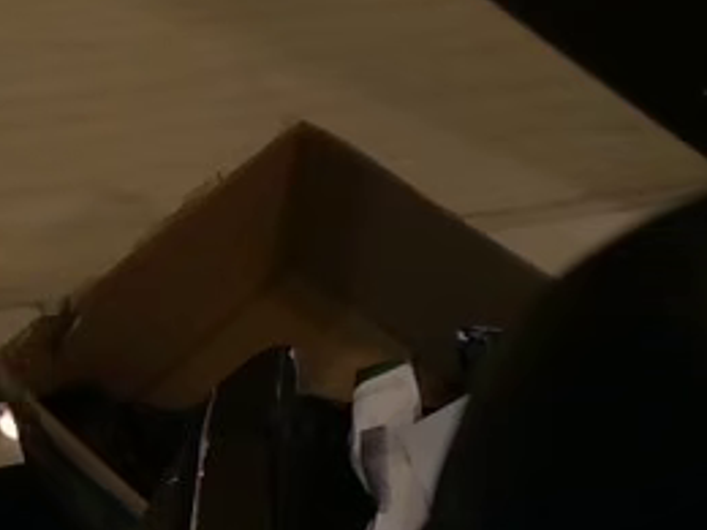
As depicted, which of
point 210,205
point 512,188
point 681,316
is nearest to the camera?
point 681,316

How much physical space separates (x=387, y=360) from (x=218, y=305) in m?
0.124

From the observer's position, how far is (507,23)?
42.07 inches

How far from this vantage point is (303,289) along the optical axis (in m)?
0.817

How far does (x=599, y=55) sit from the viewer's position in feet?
3.309

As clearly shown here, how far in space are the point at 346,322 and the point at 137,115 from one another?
0.283 metres

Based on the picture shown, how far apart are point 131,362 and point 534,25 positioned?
0.554m

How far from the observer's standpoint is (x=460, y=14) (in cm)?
107.0

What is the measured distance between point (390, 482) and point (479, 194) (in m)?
0.341

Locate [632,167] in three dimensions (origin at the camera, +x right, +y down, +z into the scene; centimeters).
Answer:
(24.0, -8.4, 96.5)

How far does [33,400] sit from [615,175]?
1.844 ft

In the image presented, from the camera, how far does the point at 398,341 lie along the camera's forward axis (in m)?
0.792

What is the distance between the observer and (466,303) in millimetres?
730

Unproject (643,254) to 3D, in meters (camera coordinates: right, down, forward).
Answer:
(0.025, -0.001, 0.098)

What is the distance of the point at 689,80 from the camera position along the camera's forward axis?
949mm

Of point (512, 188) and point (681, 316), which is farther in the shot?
point (512, 188)

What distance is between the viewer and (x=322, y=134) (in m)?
0.724

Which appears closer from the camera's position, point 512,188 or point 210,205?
point 210,205

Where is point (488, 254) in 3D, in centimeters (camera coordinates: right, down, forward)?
(8.2, -0.6, 69.3)

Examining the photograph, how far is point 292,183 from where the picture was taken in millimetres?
764

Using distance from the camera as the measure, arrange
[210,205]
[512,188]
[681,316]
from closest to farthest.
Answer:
[681,316] < [210,205] < [512,188]

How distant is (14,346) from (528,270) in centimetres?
30.5
